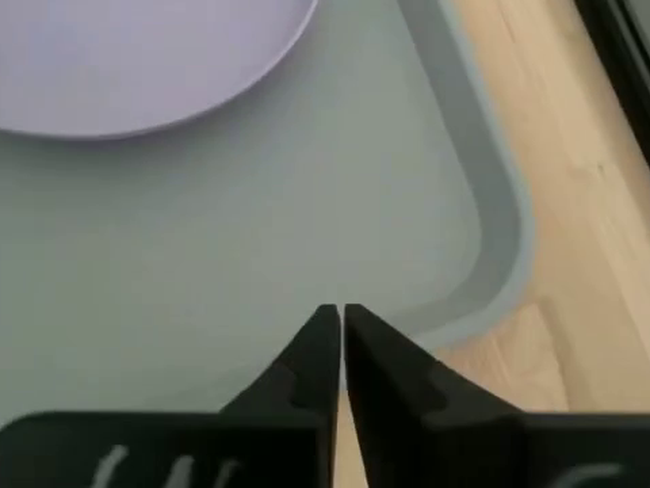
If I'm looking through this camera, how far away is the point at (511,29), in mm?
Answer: 304 millimetres
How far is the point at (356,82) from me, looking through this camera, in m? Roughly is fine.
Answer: 0.26 metres
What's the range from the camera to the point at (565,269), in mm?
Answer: 271 millimetres
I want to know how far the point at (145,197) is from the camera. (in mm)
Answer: 214 millimetres
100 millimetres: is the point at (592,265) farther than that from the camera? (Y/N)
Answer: Y
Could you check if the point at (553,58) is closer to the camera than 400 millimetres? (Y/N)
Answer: Y
